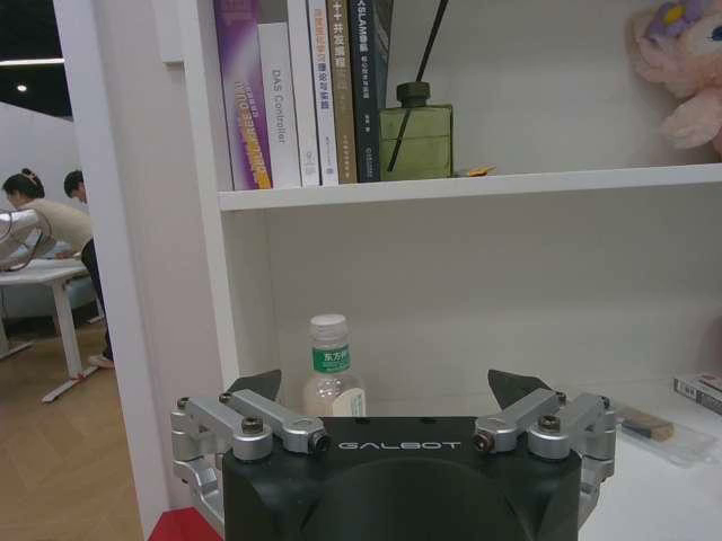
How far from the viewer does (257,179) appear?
48.2cm

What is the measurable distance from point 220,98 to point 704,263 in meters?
0.756

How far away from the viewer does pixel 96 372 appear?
2.945m

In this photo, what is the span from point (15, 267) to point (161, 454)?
277.5 cm

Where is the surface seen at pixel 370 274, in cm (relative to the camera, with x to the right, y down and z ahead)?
(1.2, -0.4, 68.8)

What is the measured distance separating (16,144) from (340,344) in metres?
4.900

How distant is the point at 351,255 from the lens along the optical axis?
68.2 cm

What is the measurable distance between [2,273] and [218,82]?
3.052 meters

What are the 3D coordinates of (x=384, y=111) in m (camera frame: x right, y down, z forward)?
(0.026, -0.198, 0.528)

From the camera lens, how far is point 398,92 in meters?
0.536

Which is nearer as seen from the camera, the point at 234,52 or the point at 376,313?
the point at 234,52

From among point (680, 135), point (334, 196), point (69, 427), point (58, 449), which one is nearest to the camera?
point (334, 196)

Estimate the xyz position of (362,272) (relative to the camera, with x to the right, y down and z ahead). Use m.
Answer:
(0.000, -0.007, 0.687)

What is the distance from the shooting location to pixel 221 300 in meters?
0.441

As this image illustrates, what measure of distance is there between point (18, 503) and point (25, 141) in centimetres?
371.1

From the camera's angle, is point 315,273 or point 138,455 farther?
point 138,455

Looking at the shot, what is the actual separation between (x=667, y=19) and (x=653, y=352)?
498mm

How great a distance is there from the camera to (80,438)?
2142mm

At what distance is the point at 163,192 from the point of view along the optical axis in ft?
2.178

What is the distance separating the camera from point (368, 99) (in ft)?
1.526

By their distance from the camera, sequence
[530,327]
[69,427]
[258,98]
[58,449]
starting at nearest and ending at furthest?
[258,98]
[530,327]
[58,449]
[69,427]

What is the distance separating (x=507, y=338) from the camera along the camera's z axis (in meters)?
0.715

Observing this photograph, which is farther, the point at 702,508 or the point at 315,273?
the point at 315,273
